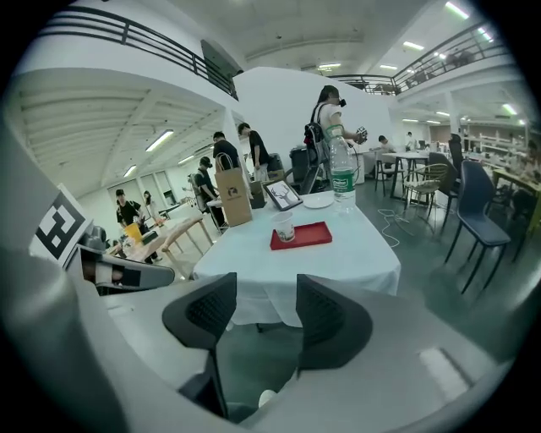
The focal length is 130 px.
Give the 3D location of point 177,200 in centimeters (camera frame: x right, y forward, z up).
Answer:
(-412.0, 494.9, 59.2)

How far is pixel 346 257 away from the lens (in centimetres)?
28.8

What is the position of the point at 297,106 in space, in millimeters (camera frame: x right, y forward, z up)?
(669, 2465, 2537)

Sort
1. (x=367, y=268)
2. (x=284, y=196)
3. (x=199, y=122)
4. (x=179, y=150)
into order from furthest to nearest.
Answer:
(x=179, y=150)
(x=199, y=122)
(x=284, y=196)
(x=367, y=268)

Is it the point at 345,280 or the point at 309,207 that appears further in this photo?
the point at 309,207

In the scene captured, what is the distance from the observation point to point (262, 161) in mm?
2240

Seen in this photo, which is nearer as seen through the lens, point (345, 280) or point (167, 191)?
point (345, 280)

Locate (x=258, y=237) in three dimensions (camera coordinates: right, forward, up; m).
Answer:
(-0.045, 0.492, -0.090)

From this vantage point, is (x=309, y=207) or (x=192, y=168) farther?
(x=192, y=168)

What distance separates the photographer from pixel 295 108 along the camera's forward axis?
2494mm

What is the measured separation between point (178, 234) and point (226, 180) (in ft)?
1.64

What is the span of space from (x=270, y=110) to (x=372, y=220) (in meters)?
3.23

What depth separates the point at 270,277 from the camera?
0.30m

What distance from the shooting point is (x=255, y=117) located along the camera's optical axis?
9.289 feet

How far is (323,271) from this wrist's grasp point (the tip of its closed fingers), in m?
0.23

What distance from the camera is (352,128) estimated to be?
2385 millimetres

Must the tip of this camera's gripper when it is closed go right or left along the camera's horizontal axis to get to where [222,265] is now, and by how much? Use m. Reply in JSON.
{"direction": "left", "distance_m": 0.146}

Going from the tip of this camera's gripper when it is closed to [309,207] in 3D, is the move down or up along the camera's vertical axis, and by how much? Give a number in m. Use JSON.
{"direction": "up", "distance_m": 0.085}

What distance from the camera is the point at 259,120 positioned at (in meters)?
2.83

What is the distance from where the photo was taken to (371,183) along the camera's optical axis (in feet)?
8.11

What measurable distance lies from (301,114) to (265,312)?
3.52 meters

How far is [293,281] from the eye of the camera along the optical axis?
0.28m

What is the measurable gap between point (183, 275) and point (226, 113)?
9.962ft

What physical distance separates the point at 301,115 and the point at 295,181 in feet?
5.43

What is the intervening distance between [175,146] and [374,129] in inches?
232.92

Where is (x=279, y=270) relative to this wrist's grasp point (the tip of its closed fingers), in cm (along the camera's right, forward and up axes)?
(3.2, 21.1, -9.4)

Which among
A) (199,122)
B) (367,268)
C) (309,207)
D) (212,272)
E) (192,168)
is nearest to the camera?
(367,268)
